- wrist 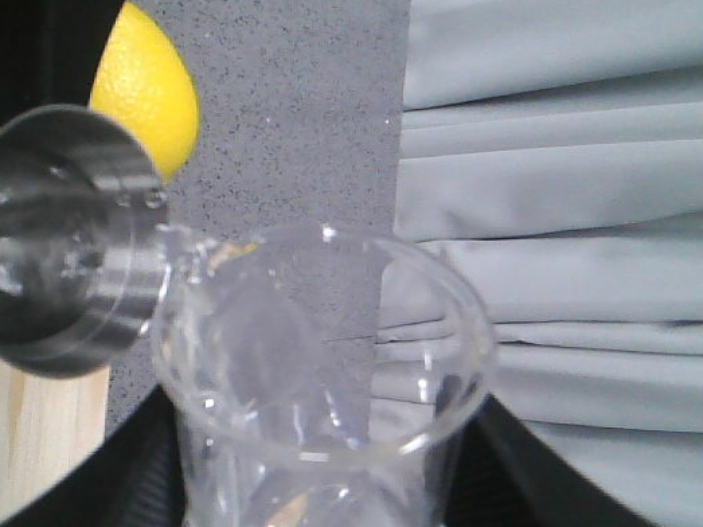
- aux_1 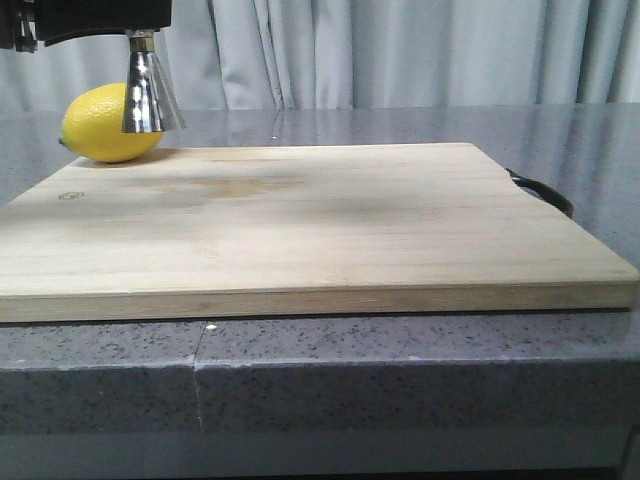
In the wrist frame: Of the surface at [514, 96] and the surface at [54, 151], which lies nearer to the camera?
the surface at [54, 151]
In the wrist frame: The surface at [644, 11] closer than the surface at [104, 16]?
no
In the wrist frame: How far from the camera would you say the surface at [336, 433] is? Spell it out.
five inches
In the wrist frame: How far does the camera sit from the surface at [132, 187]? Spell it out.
five inches
